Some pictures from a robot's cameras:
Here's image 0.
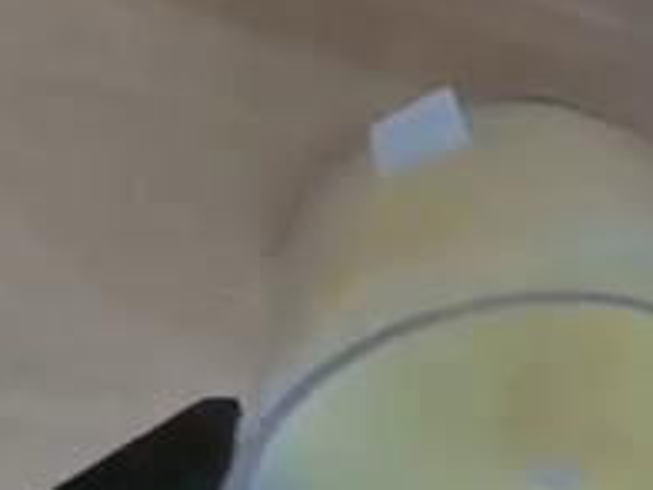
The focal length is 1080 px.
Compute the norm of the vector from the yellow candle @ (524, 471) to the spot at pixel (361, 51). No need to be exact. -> 5 cm
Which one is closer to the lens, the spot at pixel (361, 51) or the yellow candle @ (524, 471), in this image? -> The yellow candle @ (524, 471)
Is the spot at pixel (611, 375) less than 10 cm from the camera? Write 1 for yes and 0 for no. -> 1
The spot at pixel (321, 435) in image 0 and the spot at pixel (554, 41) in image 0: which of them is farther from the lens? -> The spot at pixel (554, 41) in image 0
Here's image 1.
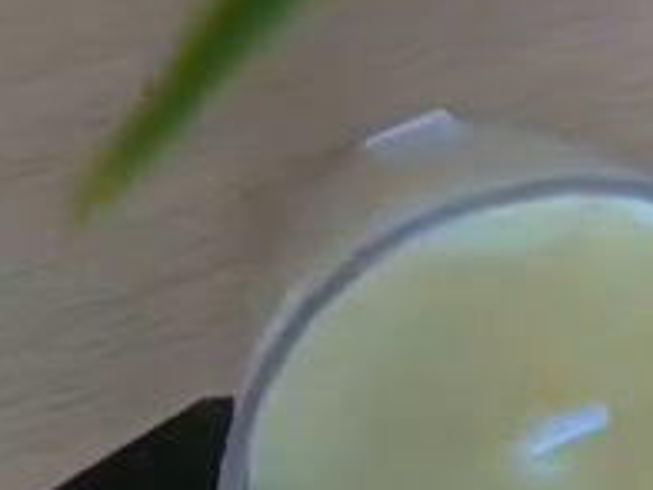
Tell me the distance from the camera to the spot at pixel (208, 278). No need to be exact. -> 12 cm
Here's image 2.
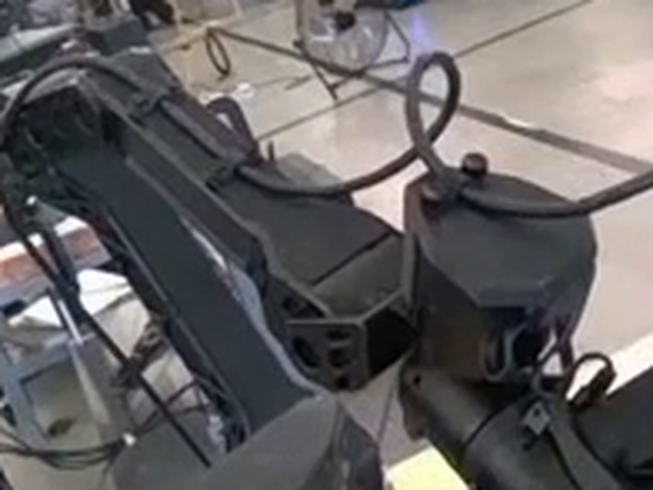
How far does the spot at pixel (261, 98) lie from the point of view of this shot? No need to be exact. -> 534 cm
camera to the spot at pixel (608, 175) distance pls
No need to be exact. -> 345 cm
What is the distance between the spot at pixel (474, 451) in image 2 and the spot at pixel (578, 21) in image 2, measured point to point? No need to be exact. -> 494 cm
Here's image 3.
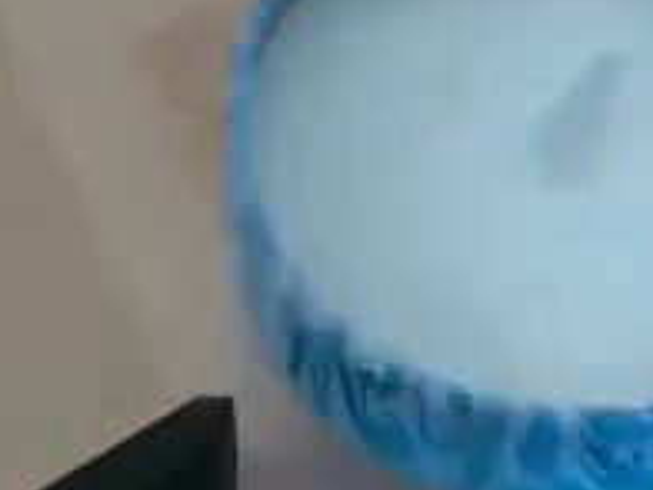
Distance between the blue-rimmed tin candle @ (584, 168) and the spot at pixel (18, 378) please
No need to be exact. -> 6 cm
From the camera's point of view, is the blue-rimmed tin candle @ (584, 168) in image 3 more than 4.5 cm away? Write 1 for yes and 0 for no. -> 1
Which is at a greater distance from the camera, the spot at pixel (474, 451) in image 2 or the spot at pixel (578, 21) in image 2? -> The spot at pixel (578, 21) in image 2
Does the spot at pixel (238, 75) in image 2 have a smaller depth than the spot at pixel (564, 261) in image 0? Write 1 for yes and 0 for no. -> 0
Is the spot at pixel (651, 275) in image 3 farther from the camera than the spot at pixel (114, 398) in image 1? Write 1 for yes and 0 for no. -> 0
